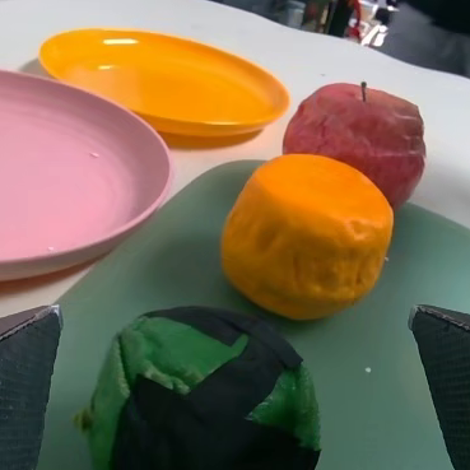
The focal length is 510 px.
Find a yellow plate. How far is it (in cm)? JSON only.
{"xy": [189, 87], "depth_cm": 43.1}
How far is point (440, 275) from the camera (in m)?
0.27
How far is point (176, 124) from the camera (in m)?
0.33
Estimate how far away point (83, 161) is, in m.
0.29
